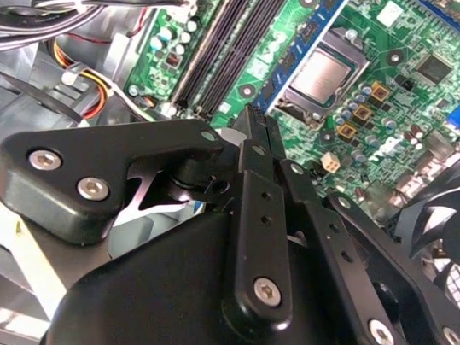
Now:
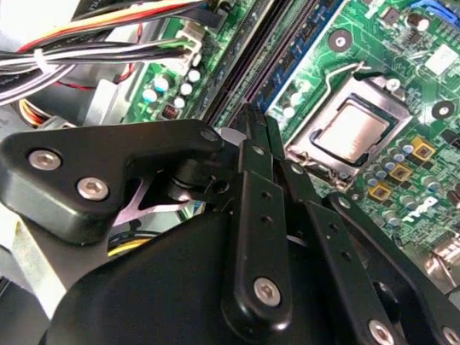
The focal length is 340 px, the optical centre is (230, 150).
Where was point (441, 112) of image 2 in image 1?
[393, 59]
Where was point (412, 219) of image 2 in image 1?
[377, 158]
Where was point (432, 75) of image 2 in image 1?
[383, 27]
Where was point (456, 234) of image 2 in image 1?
[414, 172]
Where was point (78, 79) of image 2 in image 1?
[97, 35]
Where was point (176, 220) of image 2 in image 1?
hidden
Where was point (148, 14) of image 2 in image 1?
out of view
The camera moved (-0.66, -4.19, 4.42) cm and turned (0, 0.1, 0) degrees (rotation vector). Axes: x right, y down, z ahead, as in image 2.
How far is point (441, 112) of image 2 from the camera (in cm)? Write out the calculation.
In image 1: (393, 59)
Lens distortion: small
Corrected for the turn = (393, 59) rotated by (0, -0.1, 0) degrees = (392, 59)
Shift in y = 59 - 112 = -53 px
Pixels from centre = 59 - 150 = -91 px
Depth = (focal length * move down - pixels from centre * move ahead) / shift = (340 * (-4.19) - (-91) * 4.42) / (-53) = (-1424.6 - (-402.22)) / (-53) = -1022.38 / (-53) = 19.3 cm
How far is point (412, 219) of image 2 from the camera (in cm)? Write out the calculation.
In image 1: (377, 158)
Lens distortion: small
Corrected for the turn = (377, 158) rotated by (0, -0.1, 0) degrees = (376, 158)
Shift in y = 158 - 219 = -61 px
Pixels from centre = 158 - 150 = 8 px
Depth = (focal length * move down - pixels from centre * move ahead) / shift = (340 * (-4.19) - 8 * 4.42) / (-61) = (-1424.6 - 35.36) / (-61) = -1459.96 / (-61) = 23.9 cm
